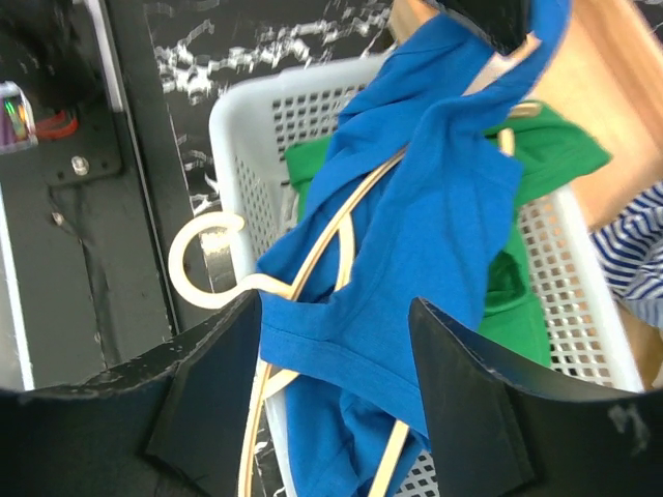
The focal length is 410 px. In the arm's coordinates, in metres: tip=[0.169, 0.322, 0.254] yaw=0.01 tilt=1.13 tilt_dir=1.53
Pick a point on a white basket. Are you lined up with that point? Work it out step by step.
White basket: at (265, 114)
Where the gripper would land if lowered straight down: (314, 328)
Gap right in the picture ≈ -0.039 m
Gap up in the picture ≈ 0.172 m
Picture right, in the arm's axes = (cos(yaw), sin(yaw)) = (cos(0.01), sin(0.01)) = (1.000, 0.010)
Picture up, in the arm's axes = (-sin(yaw), cos(yaw)) = (-0.010, 1.000)
Move = gap right * picture right + gap up * picture up = -0.039 * (1.000, 0.010) + 0.172 * (-0.010, 1.000) = (-0.041, 0.172) m
New position = tip + move = (0.169, 0.322) + (-0.041, 0.172) = (0.128, 0.494) m
Length of the move = sqrt((-0.041)^2 + 0.172^2) = 0.177 m
Lined up (within 0.02 m)? 0.177 >= 0.02, so no
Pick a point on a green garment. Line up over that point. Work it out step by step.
Green garment: at (555, 152)
Where the gripper would land if lowered straight down: (314, 328)
Gap right in the picture ≈ 0.185 m
Gap up in the picture ≈ 0.133 m
Picture right, in the arm's axes = (cos(yaw), sin(yaw)) = (cos(0.01), sin(0.01)) = (1.000, 0.010)
Picture up, in the arm's axes = (-sin(yaw), cos(yaw)) = (-0.010, 1.000)
Move = gap right * picture right + gap up * picture up = 0.185 * (1.000, 0.010) + 0.133 * (-0.010, 1.000) = (0.184, 0.135) m
New position = tip + move = (0.169, 0.322) + (0.184, 0.135) = (0.353, 0.457) m
Length of the move = sqrt(0.184^2 + 0.135^2) = 0.228 m
Lined up before the move (within 0.02 m)? 0.228 >= 0.02, so no
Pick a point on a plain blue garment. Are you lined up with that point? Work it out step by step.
Plain blue garment: at (433, 223)
Where the gripper would land if lowered straight down: (314, 328)
Gap right in the picture ≈ 0.083 m
Gap up in the picture ≈ 0.072 m
Picture right, in the arm's axes = (cos(yaw), sin(yaw)) = (cos(0.01), sin(0.01)) = (1.000, 0.010)
Picture up, in the arm's axes = (-sin(yaw), cos(yaw)) = (-0.010, 1.000)
Move = gap right * picture right + gap up * picture up = 0.083 * (1.000, 0.010) + 0.072 * (-0.010, 1.000) = (0.082, 0.073) m
New position = tip + move = (0.169, 0.322) + (0.082, 0.073) = (0.251, 0.395) m
Length of the move = sqrt(0.082^2 + 0.073^2) = 0.110 m
Lined up (within 0.02 m)? 0.110 >= 0.02, so no
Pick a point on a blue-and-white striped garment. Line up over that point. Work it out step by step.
Blue-and-white striped garment: at (629, 243)
Where the gripper would land if lowered straight down: (314, 328)
Gap right in the picture ≈ 0.288 m
Gap up in the picture ≈ 0.079 m
Picture right, in the arm's axes = (cos(yaw), sin(yaw)) = (cos(0.01), sin(0.01)) = (1.000, 0.010)
Picture up, in the arm's axes = (-sin(yaw), cos(yaw)) = (-0.010, 1.000)
Move = gap right * picture right + gap up * picture up = 0.288 * (1.000, 0.010) + 0.079 * (-0.010, 1.000) = (0.287, 0.082) m
New position = tip + move = (0.169, 0.322) + (0.287, 0.082) = (0.456, 0.404) m
Length of the move = sqrt(0.287^2 + 0.082^2) = 0.298 m
Lined up before the move (within 0.02 m)? 0.298 >= 0.02, so no
